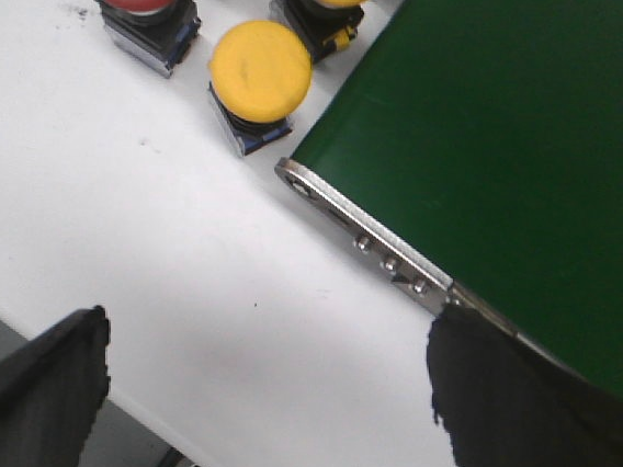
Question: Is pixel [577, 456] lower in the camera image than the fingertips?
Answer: yes

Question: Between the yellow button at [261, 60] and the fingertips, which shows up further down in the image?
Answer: the fingertips

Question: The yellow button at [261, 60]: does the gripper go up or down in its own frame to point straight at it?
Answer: up

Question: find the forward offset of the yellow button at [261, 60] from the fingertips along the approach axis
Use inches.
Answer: approximately 4.4 in

